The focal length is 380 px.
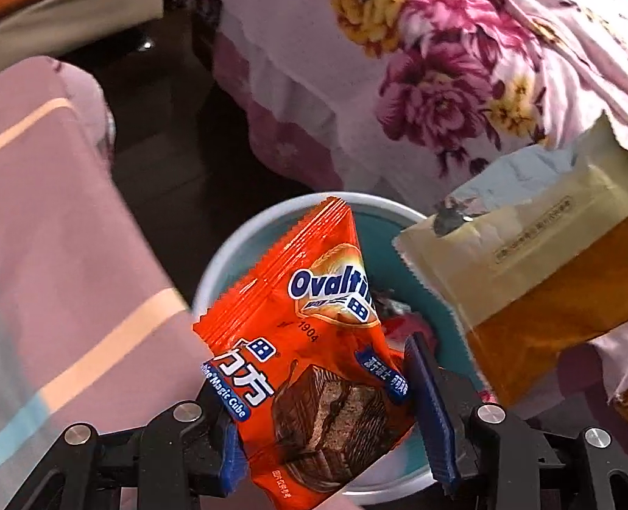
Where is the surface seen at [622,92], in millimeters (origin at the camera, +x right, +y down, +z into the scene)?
(299, -160, 246)

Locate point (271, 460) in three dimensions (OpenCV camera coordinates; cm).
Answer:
(-1.1, 5.2, 8.4)

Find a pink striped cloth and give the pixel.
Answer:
(11, 281)

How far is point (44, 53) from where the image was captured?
0.721 m

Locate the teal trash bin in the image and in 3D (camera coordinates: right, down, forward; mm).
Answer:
[225, 269], at (-63, 10, 262)

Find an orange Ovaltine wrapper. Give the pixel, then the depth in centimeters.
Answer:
(310, 342), 9.0 centimeters

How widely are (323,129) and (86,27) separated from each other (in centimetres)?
84.4

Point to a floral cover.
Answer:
(468, 25)

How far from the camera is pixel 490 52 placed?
26.5cm

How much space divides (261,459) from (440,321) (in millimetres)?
289

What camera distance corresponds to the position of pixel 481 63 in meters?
0.270

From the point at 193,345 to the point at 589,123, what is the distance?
32.9 centimetres

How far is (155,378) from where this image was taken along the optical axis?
0.170 metres

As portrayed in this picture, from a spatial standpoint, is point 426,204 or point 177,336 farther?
point 426,204

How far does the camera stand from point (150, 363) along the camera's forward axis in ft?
0.569

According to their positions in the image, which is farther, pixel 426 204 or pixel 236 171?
pixel 236 171

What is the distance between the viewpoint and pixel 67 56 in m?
0.868

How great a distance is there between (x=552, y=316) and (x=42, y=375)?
25.5 centimetres

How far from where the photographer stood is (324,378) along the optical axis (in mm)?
90

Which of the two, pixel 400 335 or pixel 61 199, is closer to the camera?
pixel 61 199

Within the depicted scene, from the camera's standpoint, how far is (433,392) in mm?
86
